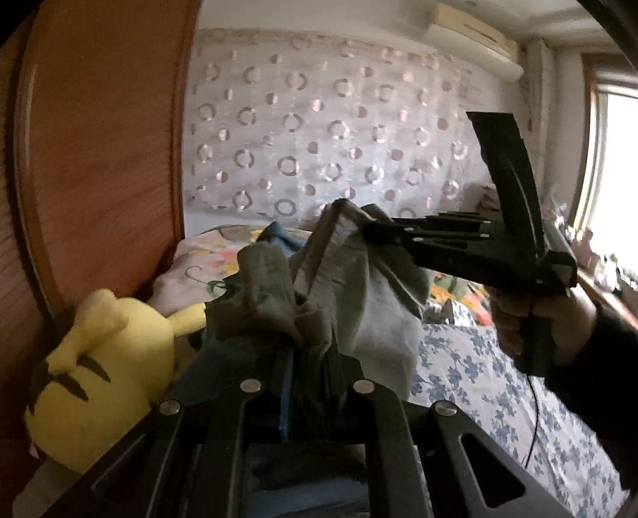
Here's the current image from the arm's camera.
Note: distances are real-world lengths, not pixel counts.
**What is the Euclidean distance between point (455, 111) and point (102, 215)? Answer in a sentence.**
The vector from point (455, 111) to point (102, 215) has a length of 2106 millimetres.

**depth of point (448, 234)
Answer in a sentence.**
From where the picture was taken, point (448, 234) is about 177 millimetres away.

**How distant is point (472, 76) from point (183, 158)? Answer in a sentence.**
The real-world distance between point (183, 158) and point (472, 76) is approximately 2256 millimetres.

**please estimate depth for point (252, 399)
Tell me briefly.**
The distance from the camera to point (252, 399) is 68 millimetres.

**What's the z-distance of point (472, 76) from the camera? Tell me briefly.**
Point (472, 76) is at a depth of 1408 millimetres.

